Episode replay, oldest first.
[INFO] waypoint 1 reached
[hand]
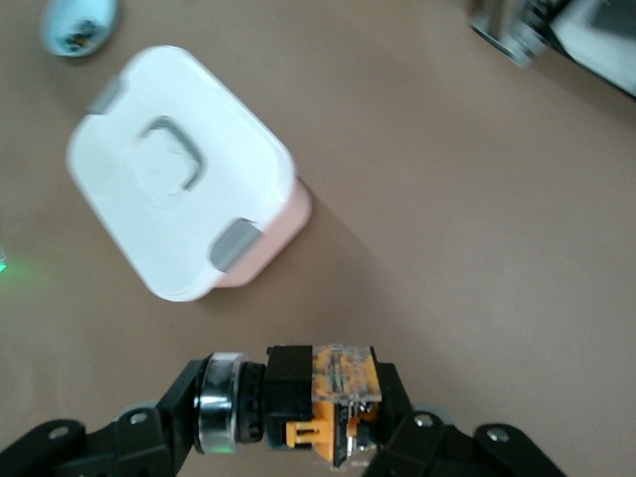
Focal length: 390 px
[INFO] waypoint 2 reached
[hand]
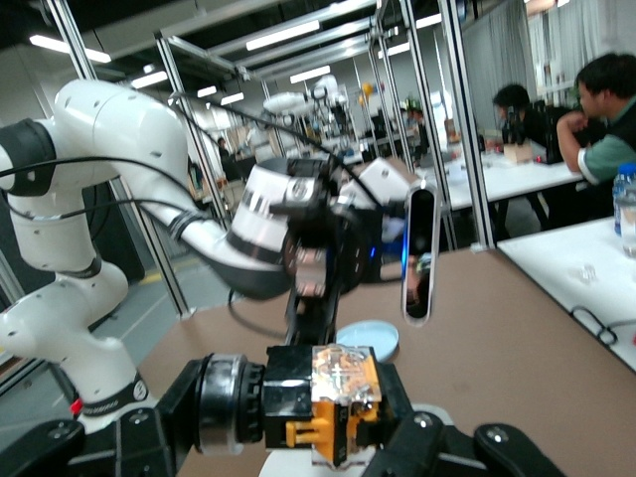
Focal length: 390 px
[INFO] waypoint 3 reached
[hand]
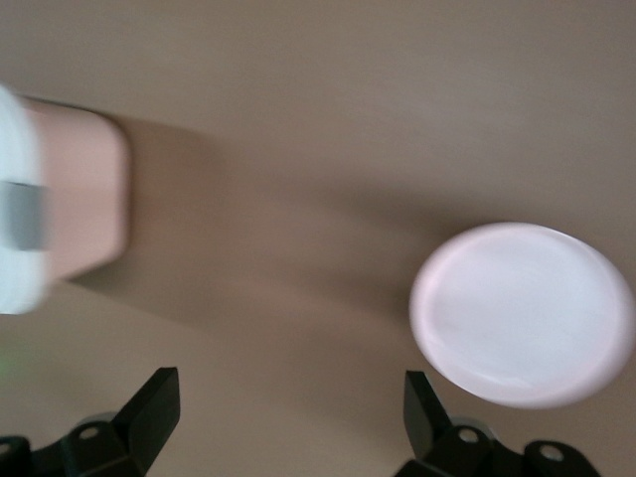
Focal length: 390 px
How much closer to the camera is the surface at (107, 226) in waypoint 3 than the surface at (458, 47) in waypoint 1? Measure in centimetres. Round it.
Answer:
8 cm
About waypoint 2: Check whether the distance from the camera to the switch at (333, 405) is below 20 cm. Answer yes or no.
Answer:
Yes
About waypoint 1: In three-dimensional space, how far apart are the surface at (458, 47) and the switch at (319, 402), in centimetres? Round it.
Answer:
Approximately 57 cm
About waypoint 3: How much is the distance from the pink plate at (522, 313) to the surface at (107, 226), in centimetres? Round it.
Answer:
Approximately 48 cm
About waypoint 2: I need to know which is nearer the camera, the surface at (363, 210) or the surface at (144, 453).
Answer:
The surface at (144, 453)
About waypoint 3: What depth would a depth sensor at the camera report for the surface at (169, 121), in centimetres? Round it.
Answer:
Approximately 46 cm
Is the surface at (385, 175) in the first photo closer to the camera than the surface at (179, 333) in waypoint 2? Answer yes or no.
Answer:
Yes
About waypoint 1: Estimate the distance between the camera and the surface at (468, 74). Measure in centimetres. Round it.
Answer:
Approximately 54 cm
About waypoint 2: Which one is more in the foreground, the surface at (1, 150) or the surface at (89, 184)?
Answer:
The surface at (1, 150)
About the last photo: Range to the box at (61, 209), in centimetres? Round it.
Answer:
Approximately 40 cm
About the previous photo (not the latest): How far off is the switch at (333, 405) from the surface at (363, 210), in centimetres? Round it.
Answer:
Approximately 25 cm
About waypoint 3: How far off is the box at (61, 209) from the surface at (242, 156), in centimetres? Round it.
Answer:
Approximately 20 cm
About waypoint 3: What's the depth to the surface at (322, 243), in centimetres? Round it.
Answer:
Approximately 43 cm
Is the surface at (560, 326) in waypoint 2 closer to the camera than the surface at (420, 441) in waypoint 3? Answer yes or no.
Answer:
No
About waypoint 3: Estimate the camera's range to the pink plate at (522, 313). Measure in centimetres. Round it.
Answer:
Approximately 38 cm
